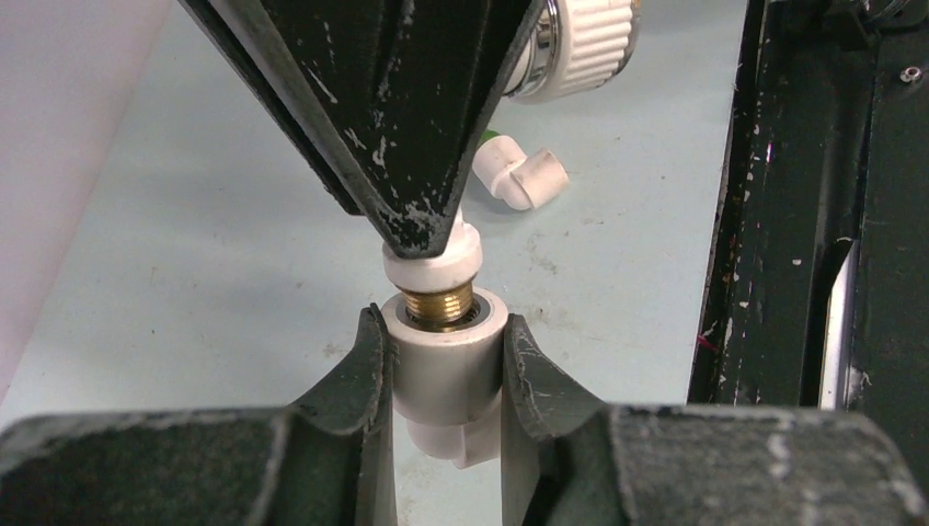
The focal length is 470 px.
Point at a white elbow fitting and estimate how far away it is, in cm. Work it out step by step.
Pixel: (524, 180)
Edges: (491, 138), (546, 202)
Span in pixels = sqrt((546 - 491)^2 + (202 - 138)^2) = 84 px
Real span: about 6.1 cm
Depth = focal length * real span / span in pixels = 470 * 6.1 / 84 = 34.1 cm
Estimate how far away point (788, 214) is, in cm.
28.5
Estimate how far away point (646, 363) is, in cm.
29.6
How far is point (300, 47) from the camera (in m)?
0.07
